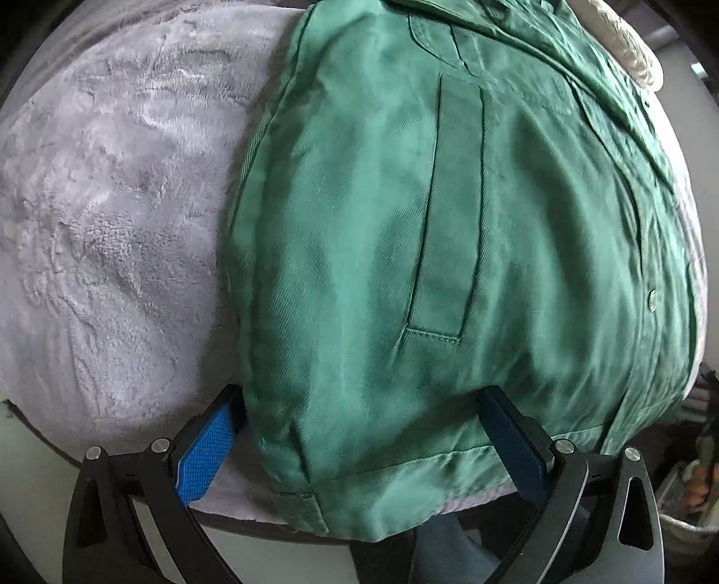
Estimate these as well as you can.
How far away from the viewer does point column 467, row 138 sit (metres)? Point column 467, row 138 sits about 0.110 m away.
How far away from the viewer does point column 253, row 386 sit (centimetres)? I'd estimate 8.7 cm.
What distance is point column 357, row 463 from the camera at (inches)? Roughly 3.9 in from the viewpoint.
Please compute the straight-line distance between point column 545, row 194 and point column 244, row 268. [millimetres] It comes to 148 mm.
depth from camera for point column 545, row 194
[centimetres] Roughly 11.6 cm.
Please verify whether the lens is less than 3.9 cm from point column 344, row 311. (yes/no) No
